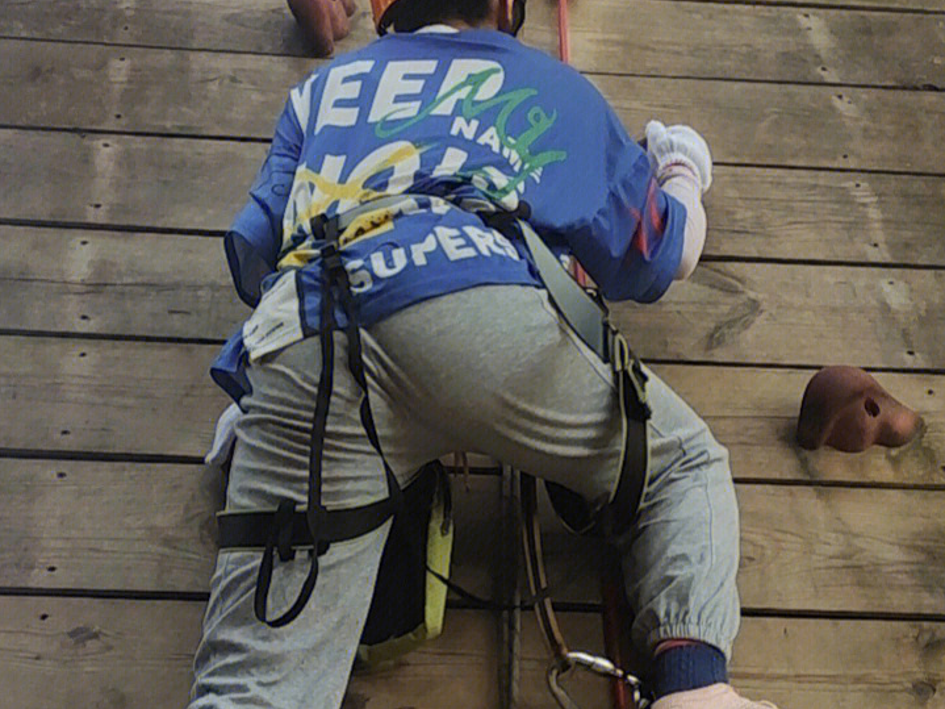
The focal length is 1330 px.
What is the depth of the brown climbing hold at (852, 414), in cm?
236.7
